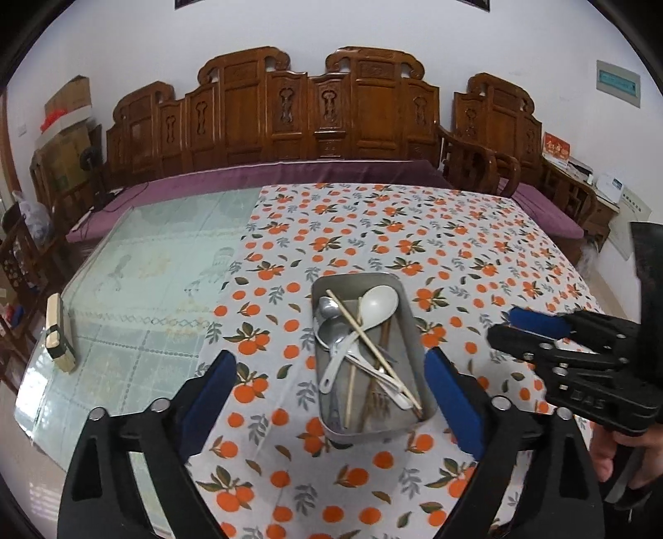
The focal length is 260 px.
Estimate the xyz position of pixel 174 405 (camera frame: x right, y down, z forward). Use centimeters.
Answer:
(-5.6, 4.4, 7.1)

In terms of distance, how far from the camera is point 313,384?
0.954 ft

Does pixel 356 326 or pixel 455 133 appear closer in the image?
pixel 356 326

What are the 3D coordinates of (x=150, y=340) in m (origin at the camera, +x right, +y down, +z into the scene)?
(-0.292, 0.094, 0.329)

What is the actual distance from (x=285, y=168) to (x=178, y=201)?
580 mm

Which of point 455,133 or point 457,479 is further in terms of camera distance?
point 455,133

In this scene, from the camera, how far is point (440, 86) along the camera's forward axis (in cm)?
101.1

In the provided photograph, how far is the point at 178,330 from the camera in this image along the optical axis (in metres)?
0.347

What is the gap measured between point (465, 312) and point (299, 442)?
30.8 cm

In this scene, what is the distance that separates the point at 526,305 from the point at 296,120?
127.6cm

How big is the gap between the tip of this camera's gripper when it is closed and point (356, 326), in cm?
19.1

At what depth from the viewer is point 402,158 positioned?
1.214 metres

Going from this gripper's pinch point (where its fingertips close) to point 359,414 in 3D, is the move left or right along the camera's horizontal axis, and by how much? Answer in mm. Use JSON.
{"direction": "right", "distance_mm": 32}

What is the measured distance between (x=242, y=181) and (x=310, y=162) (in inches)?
13.68

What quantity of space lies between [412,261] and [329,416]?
0.311 m

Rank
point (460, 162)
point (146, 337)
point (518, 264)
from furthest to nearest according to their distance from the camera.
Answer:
point (460, 162)
point (518, 264)
point (146, 337)

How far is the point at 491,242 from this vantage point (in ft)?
1.679

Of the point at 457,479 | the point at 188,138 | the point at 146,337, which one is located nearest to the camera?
the point at 457,479

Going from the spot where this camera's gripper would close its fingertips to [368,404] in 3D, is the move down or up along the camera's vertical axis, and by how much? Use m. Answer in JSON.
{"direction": "down", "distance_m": 0.106}

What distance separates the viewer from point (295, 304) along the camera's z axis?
1.250ft

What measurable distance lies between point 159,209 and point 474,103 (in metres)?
1.626

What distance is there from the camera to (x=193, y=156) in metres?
1.176

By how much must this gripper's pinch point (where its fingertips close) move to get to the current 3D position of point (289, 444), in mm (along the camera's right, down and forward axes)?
(-45, 142, 105)

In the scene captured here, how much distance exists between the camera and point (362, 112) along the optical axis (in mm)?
1103

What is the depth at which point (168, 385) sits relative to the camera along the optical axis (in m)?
0.279

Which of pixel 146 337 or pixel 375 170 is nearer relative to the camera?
pixel 146 337

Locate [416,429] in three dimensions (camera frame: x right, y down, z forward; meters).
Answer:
(0.097, 0.167, 0.244)
